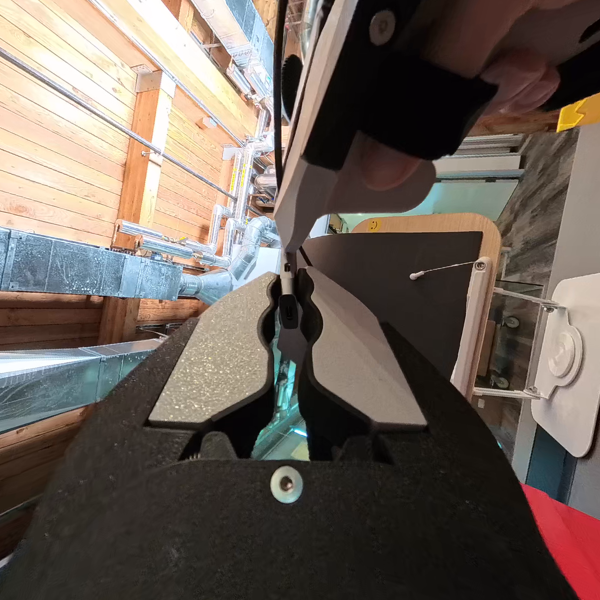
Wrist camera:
**Question:** What's the camera's distance to the slim grey hub at (288, 313)? Roughly is fine.
**Answer:** Maybe 131 mm.

**Question:** What depth would a depth sensor at the camera report for the surface at (252, 81)? Roughly is fine.
**Answer:** It's roughly 2528 mm from the lens.

**Question:** What's the camera's distance to the surface at (235, 99)? Roughly is fine.
**Answer:** The camera is 2695 mm from the surface at (235, 99).

**Question:** Could you tell me how far apart the surface at (565, 13) and the slim grey hub at (288, 313) really are? Roughly is fine.
**Answer:** Just about 134 mm.

**Question:** In terms of depth, which comes first from the camera: the surface at (517, 339) or the surface at (345, 378)?
**Answer:** The surface at (345, 378) is closer.

**Question:** Depth comparison between the surface at (565, 13) and the surface at (36, 270): which is farther?
**Answer:** Probably the surface at (36, 270).

**Question:** Measure the surface at (252, 81) to the surface at (517, 339), straight line. Roughly is fine.
**Answer:** That's roughly 3524 mm.

**Question:** What's the distance from my viewpoint to the surface at (227, 387)? Roughly is fine.
**Answer:** Roughly 71 mm.

